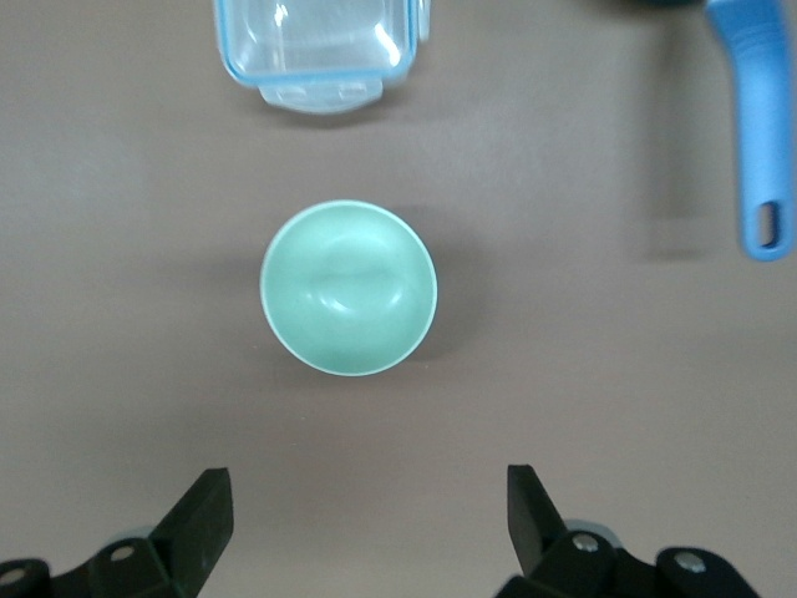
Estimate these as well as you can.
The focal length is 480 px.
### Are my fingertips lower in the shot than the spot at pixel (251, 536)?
no

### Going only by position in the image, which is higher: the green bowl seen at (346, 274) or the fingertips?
the green bowl seen at (346, 274)

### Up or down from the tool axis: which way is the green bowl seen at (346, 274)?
up

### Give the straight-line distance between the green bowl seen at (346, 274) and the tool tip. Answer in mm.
259 millimeters

